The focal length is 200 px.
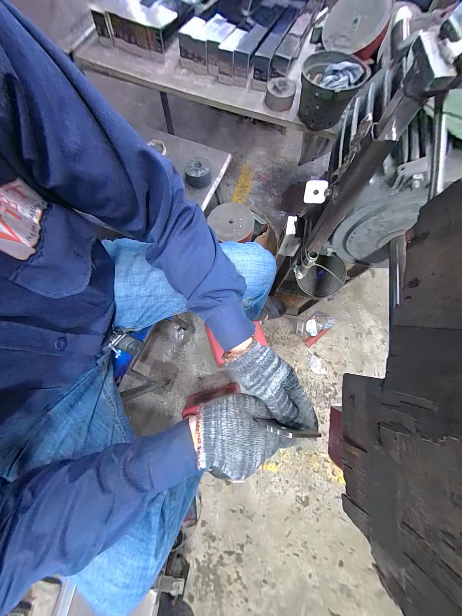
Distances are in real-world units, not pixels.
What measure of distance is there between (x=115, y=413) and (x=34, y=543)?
0.176m

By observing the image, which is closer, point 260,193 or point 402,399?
point 402,399

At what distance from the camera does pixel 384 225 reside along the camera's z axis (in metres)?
0.284

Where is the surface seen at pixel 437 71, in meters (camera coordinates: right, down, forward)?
(0.147, -0.168, 0.140)

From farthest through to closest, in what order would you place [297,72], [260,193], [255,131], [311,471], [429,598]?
[255,131], [260,193], [311,471], [297,72], [429,598]

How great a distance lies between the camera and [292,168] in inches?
54.81

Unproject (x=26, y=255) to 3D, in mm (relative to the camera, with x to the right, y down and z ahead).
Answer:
(-201, -52, 194)

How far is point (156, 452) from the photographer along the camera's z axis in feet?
0.884

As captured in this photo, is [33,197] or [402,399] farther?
[33,197]

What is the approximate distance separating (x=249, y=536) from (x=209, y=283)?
4.014ft

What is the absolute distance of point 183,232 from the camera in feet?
0.975

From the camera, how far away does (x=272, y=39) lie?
711mm

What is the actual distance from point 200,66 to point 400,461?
1201mm

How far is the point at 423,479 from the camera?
10.9 centimetres

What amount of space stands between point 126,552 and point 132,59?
1377 millimetres

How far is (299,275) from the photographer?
1.475 ft

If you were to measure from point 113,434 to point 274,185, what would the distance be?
1582 mm

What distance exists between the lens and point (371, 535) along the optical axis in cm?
13.7

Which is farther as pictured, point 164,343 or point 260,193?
point 260,193

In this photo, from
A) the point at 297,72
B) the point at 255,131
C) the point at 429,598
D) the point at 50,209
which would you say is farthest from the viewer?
the point at 255,131

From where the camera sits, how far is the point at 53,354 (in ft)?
0.808

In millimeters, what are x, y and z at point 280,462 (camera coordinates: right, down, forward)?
(243, 754, 960)

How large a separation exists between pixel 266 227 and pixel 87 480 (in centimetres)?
92.6
